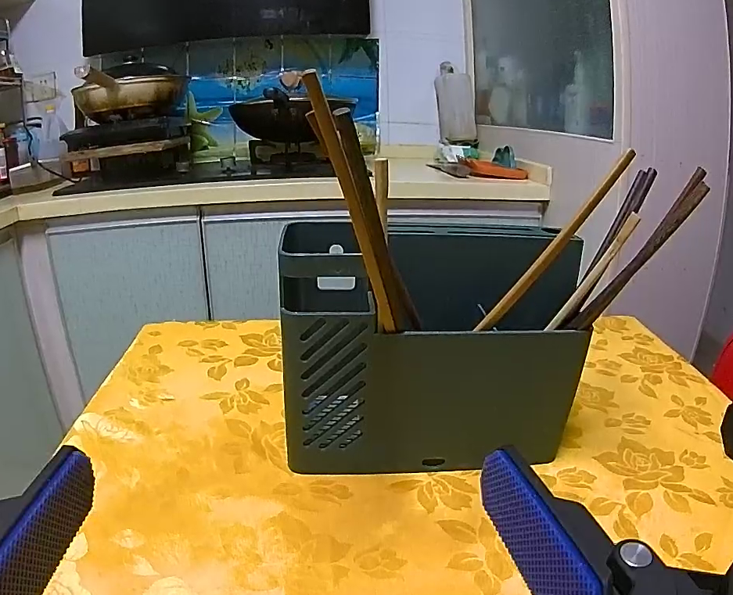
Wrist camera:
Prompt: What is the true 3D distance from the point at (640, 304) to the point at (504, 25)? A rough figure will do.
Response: 0.82 m

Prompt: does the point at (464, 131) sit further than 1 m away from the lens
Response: yes

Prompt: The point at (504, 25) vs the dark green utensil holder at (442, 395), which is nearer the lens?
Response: the dark green utensil holder at (442, 395)

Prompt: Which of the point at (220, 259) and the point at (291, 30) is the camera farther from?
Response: the point at (291, 30)

